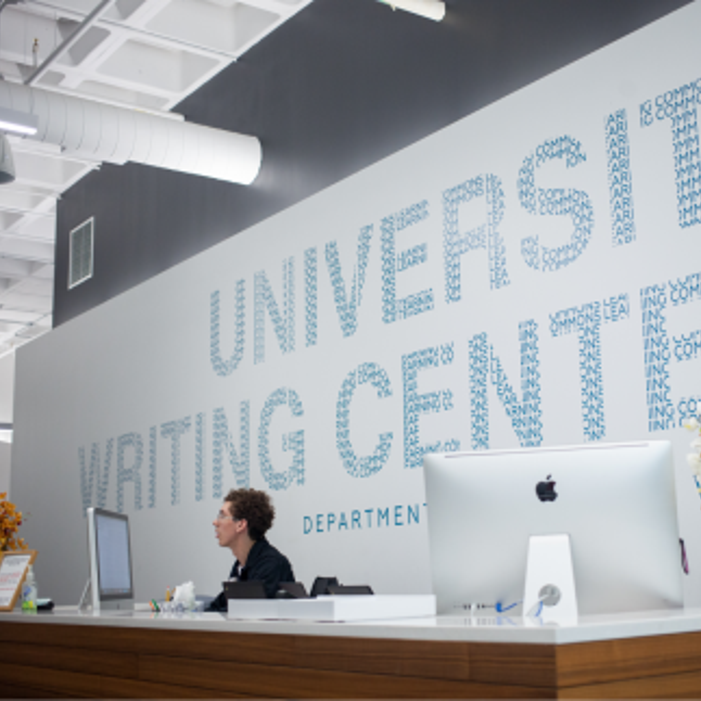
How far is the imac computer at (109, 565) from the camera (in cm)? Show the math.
Endpoints: (108, 510), (111, 609)
True span ≈ 36.9 cm
Span in pixels = √((111 - 108)² + (609 - 510)²) = 99 px
Focal length ≈ 930 px
Distance = focal length × true span / span in pixels = 930 × 36.9 / 99 = 346.6 cm
